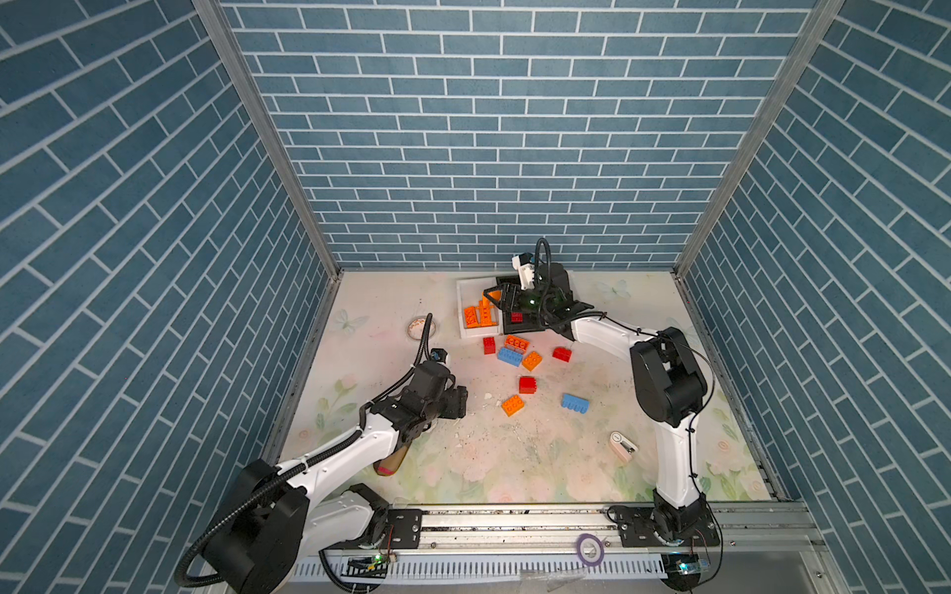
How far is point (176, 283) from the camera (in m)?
0.646
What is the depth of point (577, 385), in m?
0.971
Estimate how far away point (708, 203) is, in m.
1.075
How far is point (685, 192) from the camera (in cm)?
104.9
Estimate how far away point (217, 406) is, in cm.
73.9
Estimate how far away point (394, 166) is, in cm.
98.0
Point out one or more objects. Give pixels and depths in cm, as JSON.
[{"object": "purple tape ring", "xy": [590, 550], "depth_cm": 73.0}, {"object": "small orange lego square", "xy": [532, 360], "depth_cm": 99.3}, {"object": "red curved lego", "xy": [558, 353], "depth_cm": 100.5}, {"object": "white pink small device", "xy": [622, 445], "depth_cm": 84.8}]
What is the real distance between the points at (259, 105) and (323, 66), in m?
0.185
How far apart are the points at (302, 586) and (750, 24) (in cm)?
141.9
